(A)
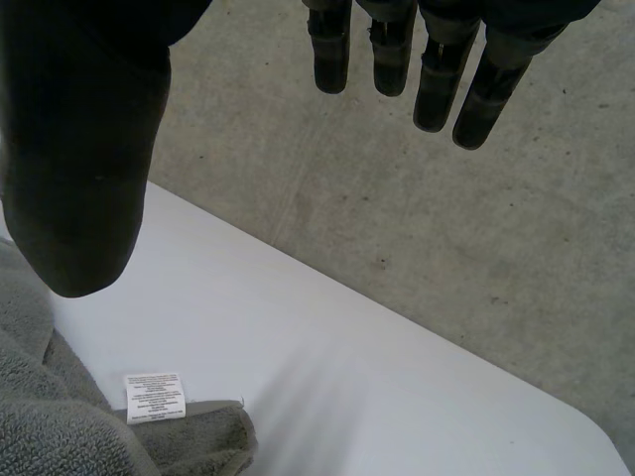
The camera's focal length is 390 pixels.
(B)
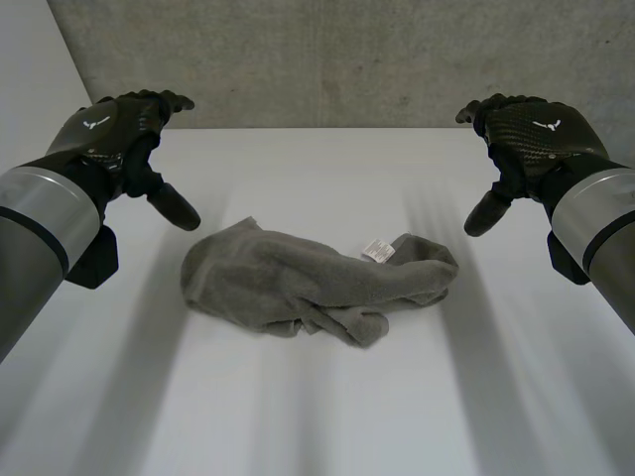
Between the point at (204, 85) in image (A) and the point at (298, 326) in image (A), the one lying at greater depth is the point at (204, 85) in image (A).
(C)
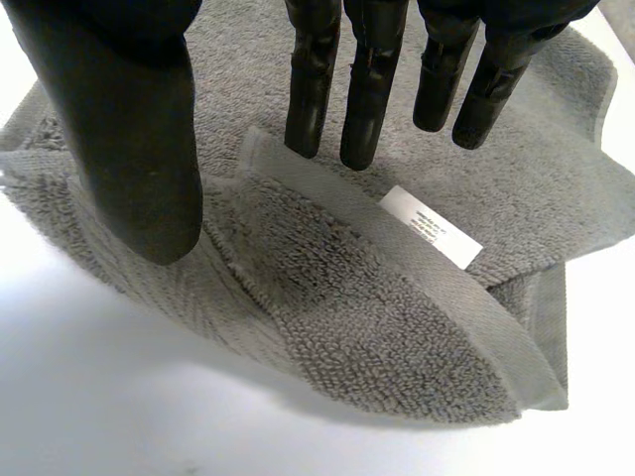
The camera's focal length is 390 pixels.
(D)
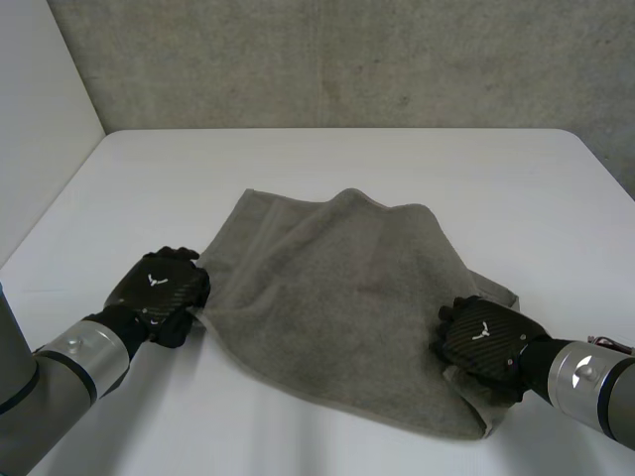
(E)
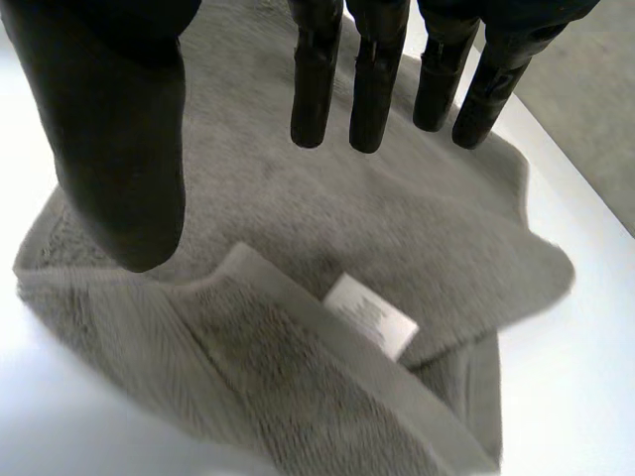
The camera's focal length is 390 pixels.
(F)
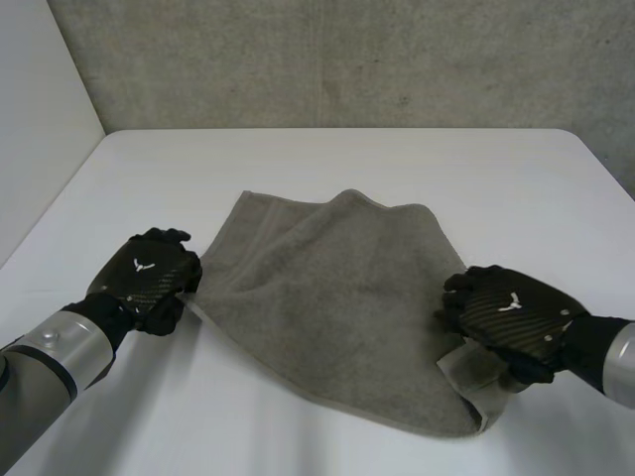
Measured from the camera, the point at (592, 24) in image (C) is 609 mm away.
